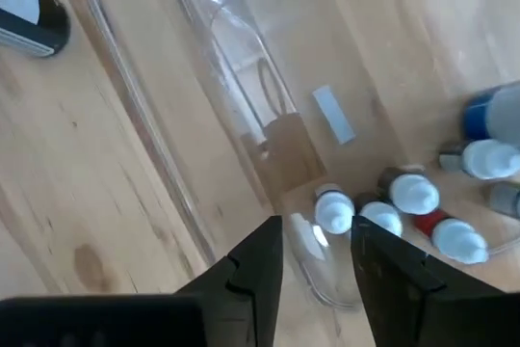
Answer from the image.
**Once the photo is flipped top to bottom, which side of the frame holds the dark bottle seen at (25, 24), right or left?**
Left

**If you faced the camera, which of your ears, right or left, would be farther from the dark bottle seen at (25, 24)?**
Left

